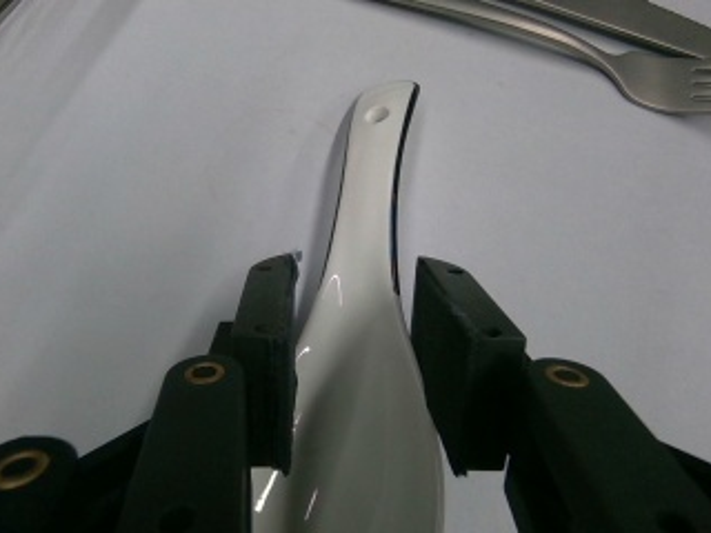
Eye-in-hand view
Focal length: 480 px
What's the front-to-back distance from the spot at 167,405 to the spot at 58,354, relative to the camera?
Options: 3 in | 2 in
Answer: 2 in
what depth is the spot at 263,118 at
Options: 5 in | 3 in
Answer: 5 in
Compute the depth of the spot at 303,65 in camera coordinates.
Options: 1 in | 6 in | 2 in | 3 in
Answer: 6 in
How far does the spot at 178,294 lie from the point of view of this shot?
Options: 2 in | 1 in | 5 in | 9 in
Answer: 5 in
